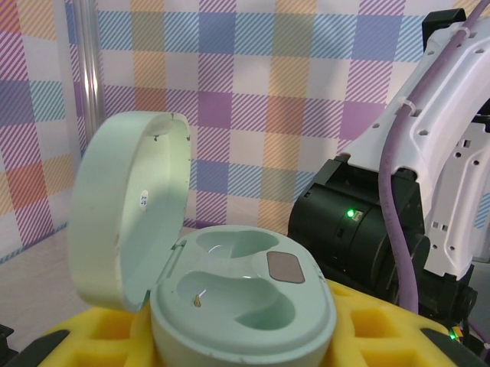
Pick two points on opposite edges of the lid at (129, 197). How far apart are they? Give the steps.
Real size ≈ 4.1 cm
Opposite edges: (115, 308), (140, 111)
Size in pixels = √((140 − 115)² + (308 − 111)²) = 199 px
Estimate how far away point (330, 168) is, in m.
0.218
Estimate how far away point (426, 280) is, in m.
0.397
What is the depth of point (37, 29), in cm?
64.2
